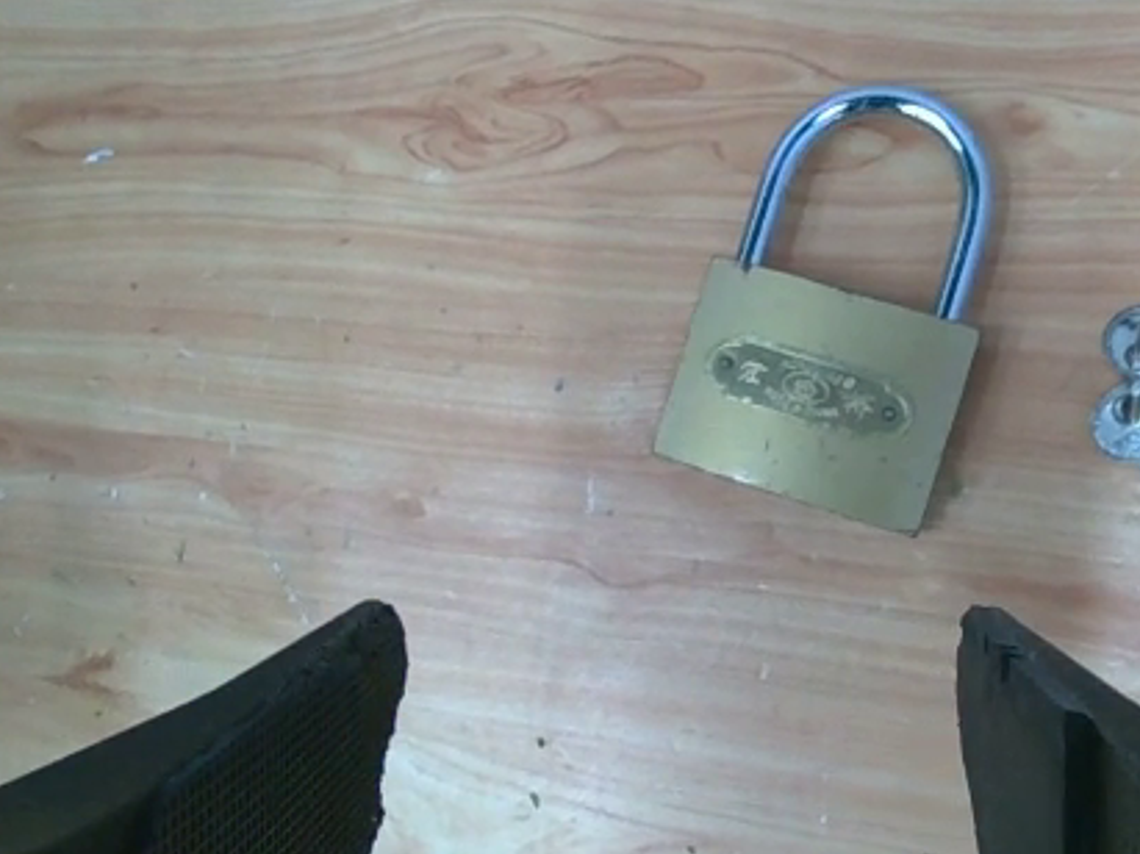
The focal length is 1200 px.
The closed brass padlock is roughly 59 millimeters across.
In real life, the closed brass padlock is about 100 millimeters long.
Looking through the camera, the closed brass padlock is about 276 millimeters away.
